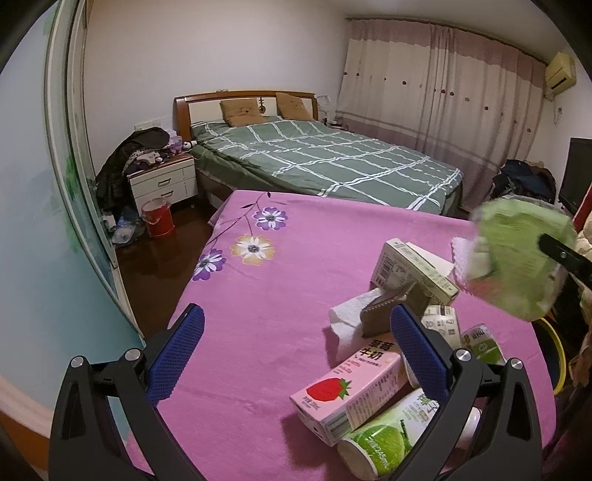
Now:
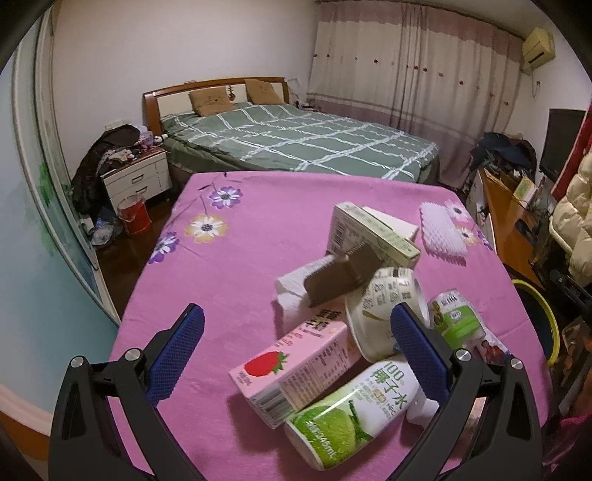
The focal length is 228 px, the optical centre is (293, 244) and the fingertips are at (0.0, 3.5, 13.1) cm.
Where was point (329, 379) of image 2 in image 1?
[382, 401]
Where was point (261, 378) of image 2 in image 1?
[329, 403]
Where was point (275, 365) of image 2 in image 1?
[340, 391]
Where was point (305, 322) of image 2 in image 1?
[359, 351]
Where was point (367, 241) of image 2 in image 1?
[414, 278]
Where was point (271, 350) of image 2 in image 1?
[331, 377]
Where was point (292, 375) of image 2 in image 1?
[356, 400]
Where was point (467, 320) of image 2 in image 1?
[492, 352]
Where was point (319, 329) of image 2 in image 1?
[375, 358]
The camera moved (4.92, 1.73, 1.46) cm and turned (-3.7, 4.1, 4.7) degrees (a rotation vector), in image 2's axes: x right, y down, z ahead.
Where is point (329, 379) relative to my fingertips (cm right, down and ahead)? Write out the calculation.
Match in image 1: (382, 401)
Lens distortion: too large to triangulate
Depth ≈ 15.4 cm
Right of the camera ≈ 2.8 cm
Down from the camera ≈ 10.5 cm
From the fingertips = (right, down, depth) - fingertips = (2.8, 10.5, 15.4) - (0.0, 3.5, 13.1) = (2.8, 7.0, 2.3) cm
Between the fingers? no
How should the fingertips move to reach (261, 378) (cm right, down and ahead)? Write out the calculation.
Match in image 1: (329, 403)
Lens distortion: too large to triangulate
Depth ≈ 14.0 cm
Right of the camera ≈ -2.2 cm
Down from the camera ≈ 9.5 cm
From the fingertips = (right, down, depth) - fingertips = (-2.2, 9.5, 14.0) - (0.0, 3.5, 13.1) = (-2.2, 6.0, 0.9) cm
Between the fingers? no
